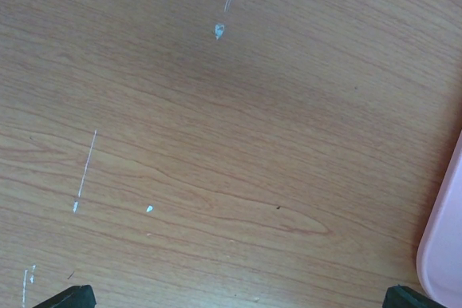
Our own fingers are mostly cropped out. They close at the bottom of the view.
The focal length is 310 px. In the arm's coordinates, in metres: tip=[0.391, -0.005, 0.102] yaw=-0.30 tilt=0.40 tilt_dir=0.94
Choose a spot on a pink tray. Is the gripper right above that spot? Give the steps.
Pink tray: at (457, 246)
Going straight down, the gripper lands at: (218, 243)
Error right in the picture ≈ 0.155 m
Error up in the picture ≈ -0.007 m
Picture right, in the arm's axes = (cos(yaw), sin(yaw)) = (cos(-0.30), sin(-0.30)) = (0.955, -0.296)
Picture up, in the arm's axes = (-sin(yaw), cos(yaw)) = (0.296, 0.955)
Move = error right × picture right + error up × picture up = 0.155 × (0.955, -0.296) + (-0.007) × (0.296, 0.955) = (0.146, -0.053) m
New position = tip + move = (0.391, -0.005) + (0.146, -0.053) = (0.537, -0.058) m
Length of the move = √(0.146² + (-0.053)²) = 0.155 m
Lined up (within 0.02 m)? 0.155 ≥ 0.02, so no
